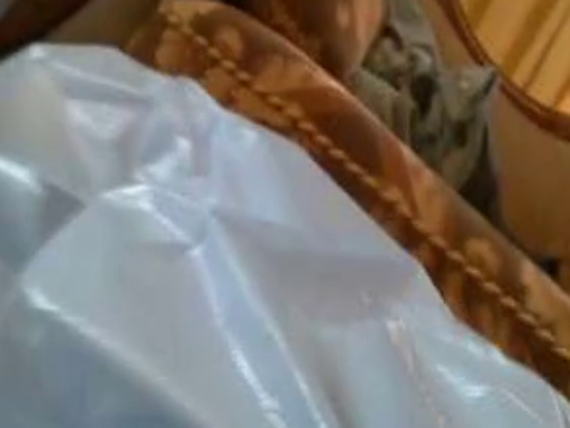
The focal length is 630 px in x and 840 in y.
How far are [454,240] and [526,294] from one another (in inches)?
3.71

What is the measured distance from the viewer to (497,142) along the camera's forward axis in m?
1.58

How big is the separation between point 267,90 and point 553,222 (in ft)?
3.19

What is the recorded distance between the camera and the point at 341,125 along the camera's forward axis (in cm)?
80.5

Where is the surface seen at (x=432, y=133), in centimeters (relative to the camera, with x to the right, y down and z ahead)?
(29.2, -11.9, 124.9)

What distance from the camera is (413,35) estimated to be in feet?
5.00

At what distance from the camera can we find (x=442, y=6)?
65.05 inches

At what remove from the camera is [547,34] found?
6.948ft

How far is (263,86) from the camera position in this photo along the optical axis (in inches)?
31.99

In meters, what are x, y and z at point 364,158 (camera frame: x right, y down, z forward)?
(0.099, -0.052, 0.787)

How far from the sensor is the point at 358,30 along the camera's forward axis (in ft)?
3.49

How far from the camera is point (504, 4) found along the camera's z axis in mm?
2182

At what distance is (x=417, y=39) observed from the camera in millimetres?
1523

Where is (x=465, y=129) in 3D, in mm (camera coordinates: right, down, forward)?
(361, -126, 1260)
